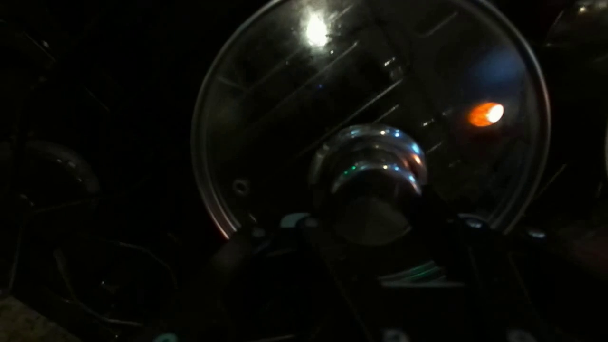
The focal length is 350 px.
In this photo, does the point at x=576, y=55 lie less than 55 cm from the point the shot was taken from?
Yes.
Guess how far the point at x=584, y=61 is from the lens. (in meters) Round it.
Around 0.25 m.
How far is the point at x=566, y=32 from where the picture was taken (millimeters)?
Around 249 mm.
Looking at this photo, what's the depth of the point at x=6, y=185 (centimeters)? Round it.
Around 30 cm.
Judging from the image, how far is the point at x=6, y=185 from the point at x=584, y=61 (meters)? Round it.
Around 0.47 m.
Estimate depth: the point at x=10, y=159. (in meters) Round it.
Around 0.30 m.
